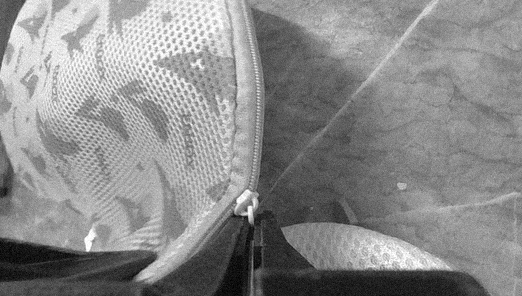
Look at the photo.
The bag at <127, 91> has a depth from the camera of 170 millimetres.
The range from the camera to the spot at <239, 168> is 137 millimetres.
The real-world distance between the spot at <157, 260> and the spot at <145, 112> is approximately 62 millimetres.
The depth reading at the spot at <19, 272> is 145 millimetres.
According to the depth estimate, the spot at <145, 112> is 167 millimetres from the camera.
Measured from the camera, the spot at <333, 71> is 205 millimetres away.
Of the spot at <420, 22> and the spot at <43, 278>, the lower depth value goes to the spot at <43, 278>.
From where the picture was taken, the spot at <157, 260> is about 157 millimetres away.
